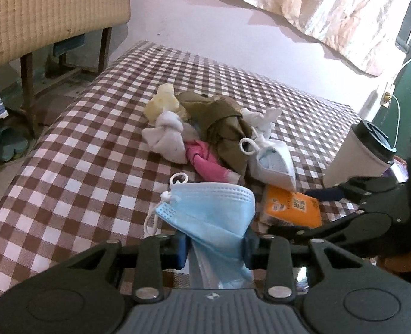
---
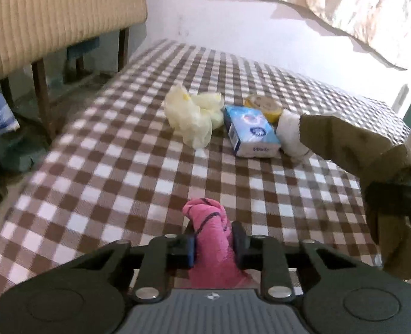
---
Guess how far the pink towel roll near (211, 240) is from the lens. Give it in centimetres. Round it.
about 11 centimeters

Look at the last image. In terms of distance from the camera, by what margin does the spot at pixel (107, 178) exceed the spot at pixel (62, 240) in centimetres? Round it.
about 5 centimeters

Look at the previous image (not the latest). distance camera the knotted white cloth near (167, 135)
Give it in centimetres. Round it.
about 23 centimeters

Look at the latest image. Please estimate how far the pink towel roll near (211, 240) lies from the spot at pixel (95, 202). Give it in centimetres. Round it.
about 10 centimeters

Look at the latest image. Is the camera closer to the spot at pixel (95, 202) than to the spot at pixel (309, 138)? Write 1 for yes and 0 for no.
1

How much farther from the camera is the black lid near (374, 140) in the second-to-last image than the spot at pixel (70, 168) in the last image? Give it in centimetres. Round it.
4 centimeters

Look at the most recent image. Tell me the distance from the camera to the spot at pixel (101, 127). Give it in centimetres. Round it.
about 22 centimeters

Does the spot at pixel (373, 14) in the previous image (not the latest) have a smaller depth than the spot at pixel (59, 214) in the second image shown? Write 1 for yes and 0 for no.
0

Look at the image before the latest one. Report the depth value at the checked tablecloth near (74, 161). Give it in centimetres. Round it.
about 20 centimeters

